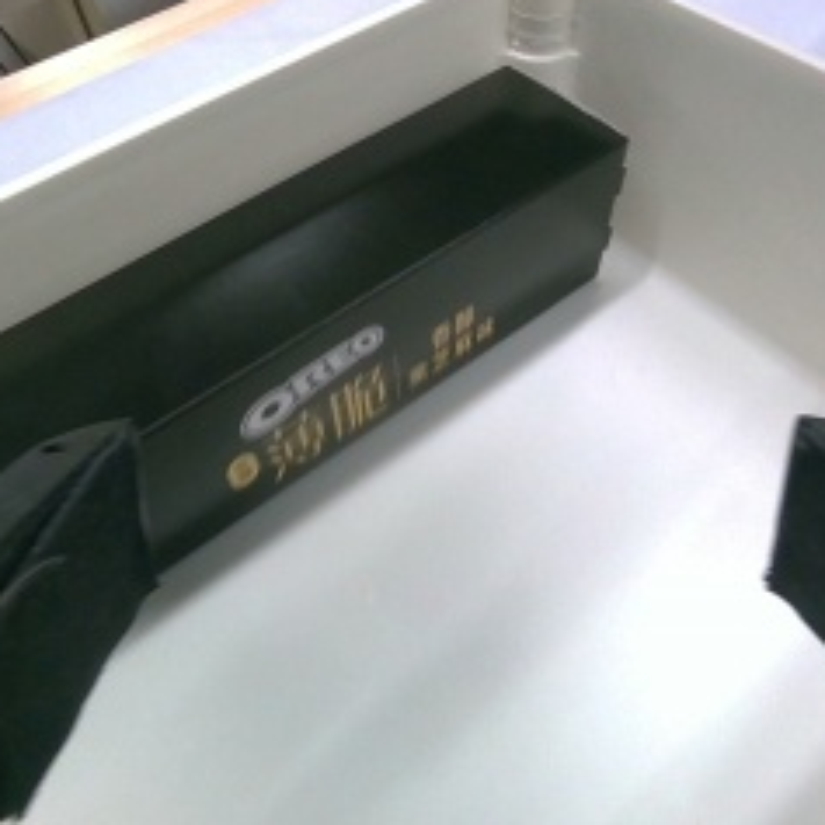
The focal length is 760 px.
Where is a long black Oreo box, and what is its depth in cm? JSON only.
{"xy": [269, 332], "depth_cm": 16.9}
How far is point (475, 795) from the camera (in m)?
0.162
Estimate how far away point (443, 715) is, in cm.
17.1
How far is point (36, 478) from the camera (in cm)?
7.9
